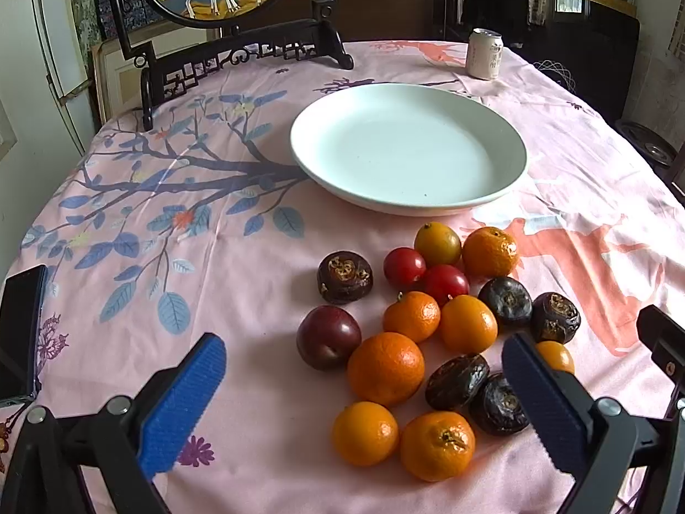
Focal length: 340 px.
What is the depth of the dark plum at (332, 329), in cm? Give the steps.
True size ≈ 4.0 cm
Opposite edges: (306, 364), (347, 311)
Size in pixels = √((347 - 306)² + (364 - 311)²) = 67 px
Distance from the camera = focal length · true size / size in pixels = 340 · 4.0 / 67 = 20.3 cm
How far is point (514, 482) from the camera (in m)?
0.143
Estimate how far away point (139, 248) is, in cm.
27.7
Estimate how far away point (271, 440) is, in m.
0.172
